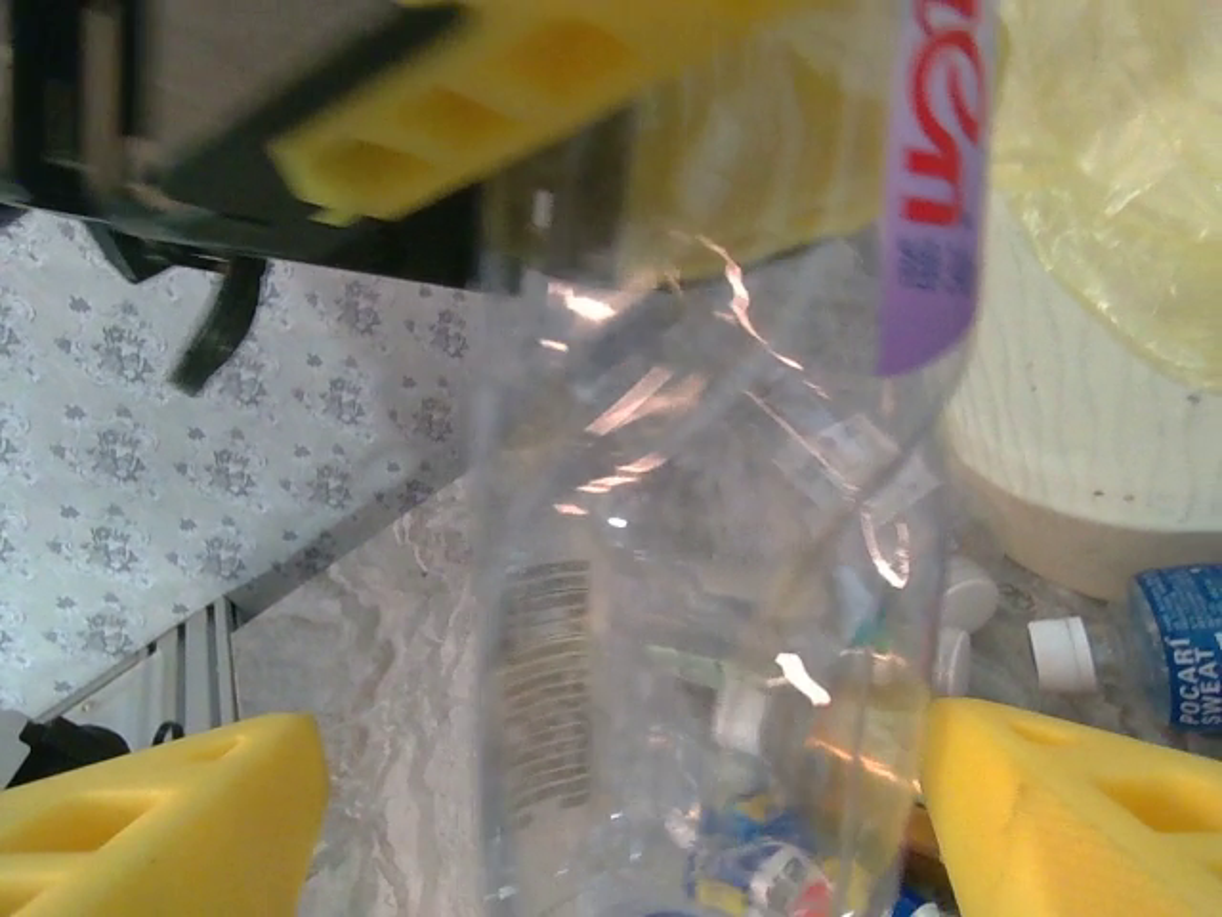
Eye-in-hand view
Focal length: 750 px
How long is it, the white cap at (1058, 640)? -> 0.029 metres.
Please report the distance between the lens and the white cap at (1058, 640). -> 0.305 metres.
